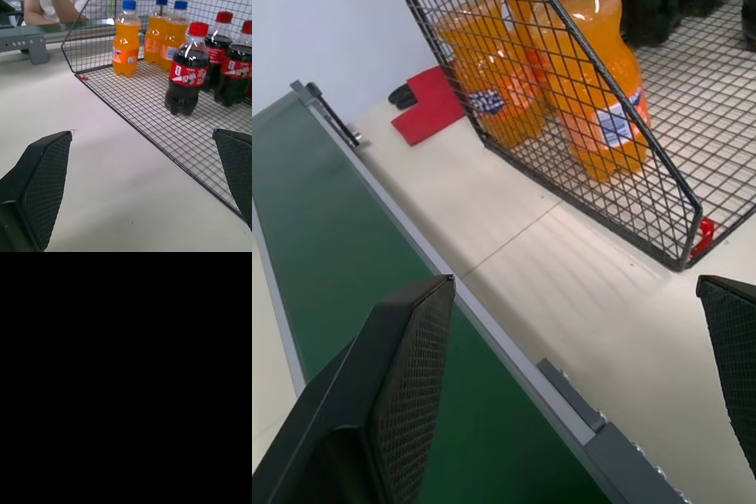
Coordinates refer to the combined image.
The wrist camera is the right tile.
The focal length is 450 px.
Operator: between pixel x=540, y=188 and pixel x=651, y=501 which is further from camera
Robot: Pixel x=540, y=188 is the more distant one.
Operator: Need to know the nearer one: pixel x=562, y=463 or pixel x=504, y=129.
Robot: Pixel x=562, y=463 is in front.
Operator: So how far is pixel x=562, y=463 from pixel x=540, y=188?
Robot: That's roughly 252 millimeters.
